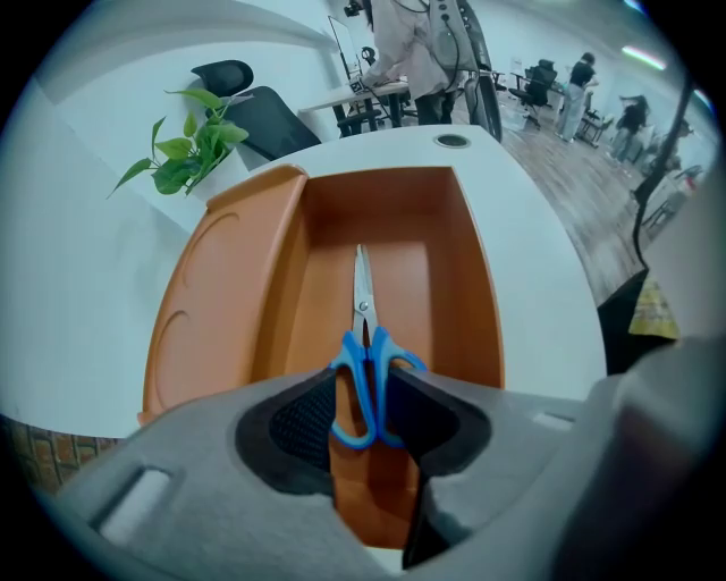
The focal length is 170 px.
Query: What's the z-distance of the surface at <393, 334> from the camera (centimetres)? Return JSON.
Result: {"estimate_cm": 12.2}
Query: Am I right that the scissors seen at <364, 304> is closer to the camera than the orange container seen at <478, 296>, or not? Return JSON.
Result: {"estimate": false}
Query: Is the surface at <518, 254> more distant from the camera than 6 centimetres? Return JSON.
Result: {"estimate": true}
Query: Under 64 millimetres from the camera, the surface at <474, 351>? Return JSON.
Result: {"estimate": false}
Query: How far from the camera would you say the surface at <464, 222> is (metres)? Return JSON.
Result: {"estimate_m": 0.102}
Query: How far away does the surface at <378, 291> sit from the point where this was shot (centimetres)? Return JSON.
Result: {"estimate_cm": 13.7}
